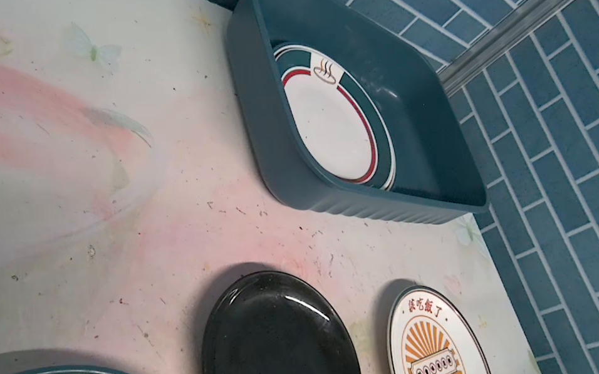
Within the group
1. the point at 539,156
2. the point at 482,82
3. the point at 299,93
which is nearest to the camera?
the point at 299,93

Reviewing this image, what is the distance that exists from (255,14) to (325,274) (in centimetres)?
23.4

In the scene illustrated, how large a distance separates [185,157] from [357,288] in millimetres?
209

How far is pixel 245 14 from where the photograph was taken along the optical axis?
16.66 inches

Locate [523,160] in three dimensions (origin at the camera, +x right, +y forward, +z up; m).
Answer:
(0.373, 0.738, 0.036)

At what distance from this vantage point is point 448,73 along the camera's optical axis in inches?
32.47

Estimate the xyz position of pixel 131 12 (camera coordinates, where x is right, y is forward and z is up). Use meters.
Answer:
(-0.156, 0.405, 0.145)

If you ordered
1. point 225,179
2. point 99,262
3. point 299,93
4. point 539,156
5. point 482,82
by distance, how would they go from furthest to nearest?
point 482,82 → point 539,156 → point 299,93 → point 225,179 → point 99,262

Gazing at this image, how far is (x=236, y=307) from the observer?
1.000 ft

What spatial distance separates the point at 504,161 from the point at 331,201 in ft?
1.602

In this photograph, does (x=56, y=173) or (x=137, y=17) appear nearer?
(x=56, y=173)

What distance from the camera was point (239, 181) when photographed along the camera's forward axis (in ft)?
1.279

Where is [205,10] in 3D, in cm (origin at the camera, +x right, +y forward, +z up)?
(-10.4, 48.2, 17.3)

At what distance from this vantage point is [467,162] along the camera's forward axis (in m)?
0.590

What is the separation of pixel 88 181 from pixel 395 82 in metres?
0.480

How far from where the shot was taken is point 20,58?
309 mm

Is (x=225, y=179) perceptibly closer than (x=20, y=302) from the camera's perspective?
No

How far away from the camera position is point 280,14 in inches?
19.75

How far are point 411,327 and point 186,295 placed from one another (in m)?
0.261

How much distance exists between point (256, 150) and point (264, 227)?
73 millimetres

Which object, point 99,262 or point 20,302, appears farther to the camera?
point 99,262

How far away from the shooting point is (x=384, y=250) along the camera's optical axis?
0.495 meters

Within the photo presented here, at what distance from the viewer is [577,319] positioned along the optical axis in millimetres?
652
